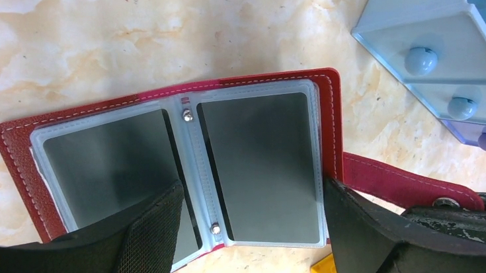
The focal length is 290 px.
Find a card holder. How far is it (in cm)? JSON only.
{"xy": [229, 139], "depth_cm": 14.5}
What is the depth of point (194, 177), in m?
0.154
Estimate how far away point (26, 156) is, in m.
0.120
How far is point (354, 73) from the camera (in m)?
0.211
